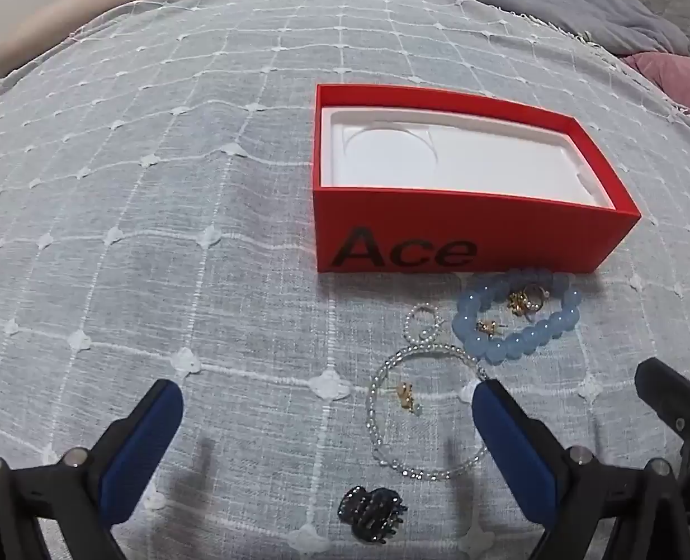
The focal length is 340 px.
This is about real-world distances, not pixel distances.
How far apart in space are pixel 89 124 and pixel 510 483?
414 mm

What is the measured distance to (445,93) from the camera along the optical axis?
0.18m

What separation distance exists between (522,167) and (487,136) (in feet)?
0.10

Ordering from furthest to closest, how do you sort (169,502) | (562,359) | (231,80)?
(231,80)
(562,359)
(169,502)

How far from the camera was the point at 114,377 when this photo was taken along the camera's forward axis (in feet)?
0.46

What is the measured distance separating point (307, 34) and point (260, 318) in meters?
0.36

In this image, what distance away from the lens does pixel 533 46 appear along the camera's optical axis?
14.54 inches

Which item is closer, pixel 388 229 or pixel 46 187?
pixel 388 229

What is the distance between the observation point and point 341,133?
17.8 centimetres

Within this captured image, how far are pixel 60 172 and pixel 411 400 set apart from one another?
327 mm

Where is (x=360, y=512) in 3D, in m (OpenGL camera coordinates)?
(0.007, -0.087, -0.107)

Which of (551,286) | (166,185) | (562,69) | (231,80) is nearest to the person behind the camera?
(551,286)

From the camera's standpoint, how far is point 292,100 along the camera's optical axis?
25.6cm

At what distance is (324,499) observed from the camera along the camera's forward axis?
12.1cm

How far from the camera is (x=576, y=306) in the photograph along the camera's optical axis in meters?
0.17

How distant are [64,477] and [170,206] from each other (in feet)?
0.58

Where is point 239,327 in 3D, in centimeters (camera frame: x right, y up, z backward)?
(-5.1, -2.3, -15.8)

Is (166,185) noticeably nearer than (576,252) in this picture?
No

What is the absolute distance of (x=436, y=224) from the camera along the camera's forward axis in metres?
0.14

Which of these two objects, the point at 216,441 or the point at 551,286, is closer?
the point at 216,441

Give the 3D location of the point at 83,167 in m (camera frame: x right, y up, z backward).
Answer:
(-0.218, 0.097, -0.217)

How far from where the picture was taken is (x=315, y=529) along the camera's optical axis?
0.11m

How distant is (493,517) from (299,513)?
0.08 meters
